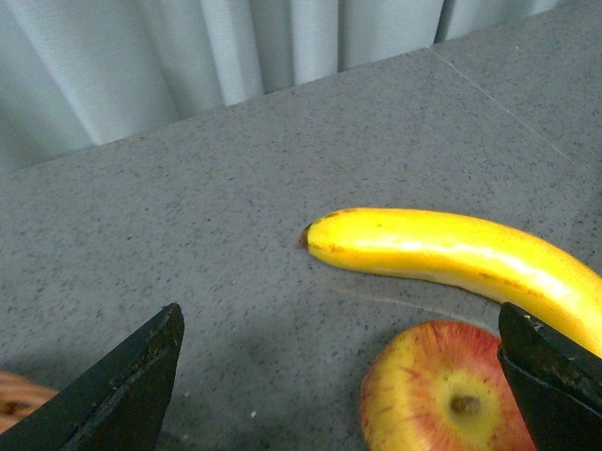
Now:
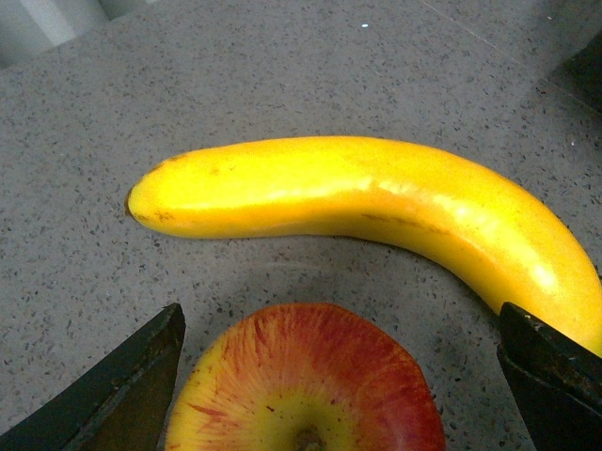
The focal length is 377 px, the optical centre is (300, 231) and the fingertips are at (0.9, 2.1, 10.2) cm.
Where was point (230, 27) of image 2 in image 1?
[365, 113]
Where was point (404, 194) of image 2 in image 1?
[514, 264]
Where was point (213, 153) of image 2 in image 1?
[377, 212]
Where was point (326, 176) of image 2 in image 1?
[458, 241]
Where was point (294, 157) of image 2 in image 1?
[436, 224]
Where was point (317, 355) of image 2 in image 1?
[476, 351]
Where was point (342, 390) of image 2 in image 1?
[492, 374]
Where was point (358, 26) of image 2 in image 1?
[465, 129]
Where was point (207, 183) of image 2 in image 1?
[373, 232]
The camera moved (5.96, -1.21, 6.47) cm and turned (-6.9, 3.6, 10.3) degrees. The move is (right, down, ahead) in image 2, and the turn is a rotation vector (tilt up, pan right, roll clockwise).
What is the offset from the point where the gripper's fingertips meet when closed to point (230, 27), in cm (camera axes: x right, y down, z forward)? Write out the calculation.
Same point in image 1: (365, 113)
Lens distortion: small
Without the rotation = (365, 113) rotated by (6.9, -3.6, -10.3) degrees = (316, 54)
Shift in x = 316 - 230 = 86 px
Pixels from centre = 316 - 300 = 16 px
Depth = (focal length * move right - pixels from centre * move ahead) / shift = (377 * 5.96 - 16 * 6.47) / 86 = (2246.92 - 103.52) / 86 = 2143.4 / 86 = 24.9 cm
Right of the camera ≈ -4.7 cm
Down from the camera ≈ -13.6 cm
Offset = (right, down, depth) - fingertips = (-4.7, -13.6, 24.9) - (0.9, 2.1, 10.2) = (-5.6, -15.7, 14.7) cm
Is that point where the fingertips would close? no
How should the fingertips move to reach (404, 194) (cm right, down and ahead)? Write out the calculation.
Same point in image 1: (514, 264)
Lens distortion: small
Without the rotation = (514, 264) rotated by (6.9, -3.6, -10.3) degrees = (483, 183)
Shift in x = 483 - 404 = 79 px
Pixels from centre = 483 - 300 = 183 px
Depth = (focal length * move right - pixels from centre * move ahead) / shift = (377 * 5.96 - 183 * 6.47) / 79 = (2246.92 - 1184.01) / 79 = 1062.91 / 79 = 13.5 cm
Right of the camera = (x - centre x) * depth / focal length = (404 - 300) * 13.5 / 377 = 3.7 cm
Down from the camera = (y - centre y) * depth / focal length = (194 - 231) * 13.5 / 377 = -1.3 cm
Offset = (right, down, depth) - fingertips = (3.7, -1.3, 13.5) - (0.9, 2.1, 10.2) = (2.8, -3.4, 3.3) cm
Is that point where the fingertips would close? no
